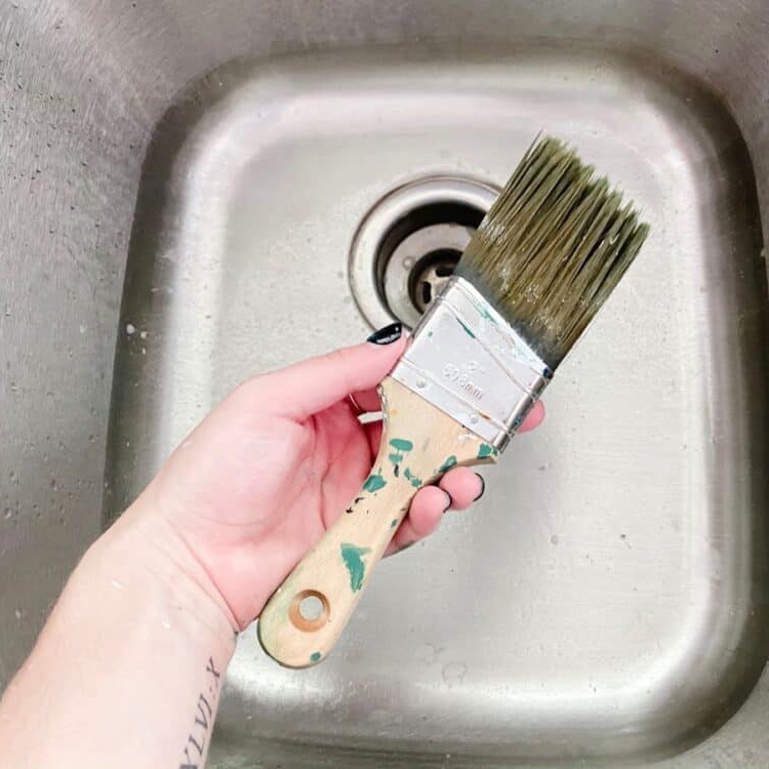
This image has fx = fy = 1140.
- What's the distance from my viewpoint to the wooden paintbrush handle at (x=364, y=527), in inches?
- About 18.5 in from the camera.
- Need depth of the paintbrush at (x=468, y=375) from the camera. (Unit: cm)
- 48.8 cm or so.
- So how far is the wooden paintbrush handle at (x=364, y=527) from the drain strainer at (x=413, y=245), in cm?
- Roughly 22.3 cm.
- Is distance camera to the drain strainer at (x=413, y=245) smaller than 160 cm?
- Yes
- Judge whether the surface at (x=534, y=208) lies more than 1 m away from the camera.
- No
